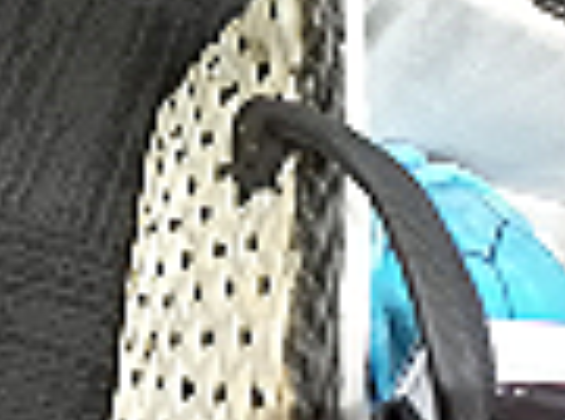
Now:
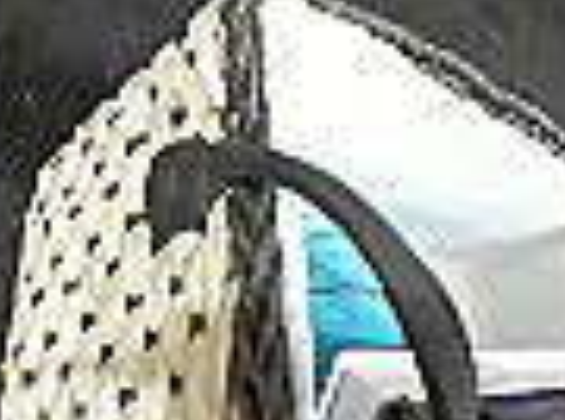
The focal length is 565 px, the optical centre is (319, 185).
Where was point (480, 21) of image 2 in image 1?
out of view
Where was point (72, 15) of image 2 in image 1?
hidden
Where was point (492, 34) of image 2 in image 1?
out of view
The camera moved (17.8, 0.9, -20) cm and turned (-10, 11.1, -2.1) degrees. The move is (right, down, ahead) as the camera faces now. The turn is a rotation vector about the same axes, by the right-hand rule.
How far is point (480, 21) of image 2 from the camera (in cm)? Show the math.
In image 1: out of view, so can't triangulate
Depth by eye ≈ 104.8 cm
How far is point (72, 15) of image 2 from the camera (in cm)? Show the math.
In image 1: hidden, so can't triangulate
Depth by eye ≈ 55.6 cm
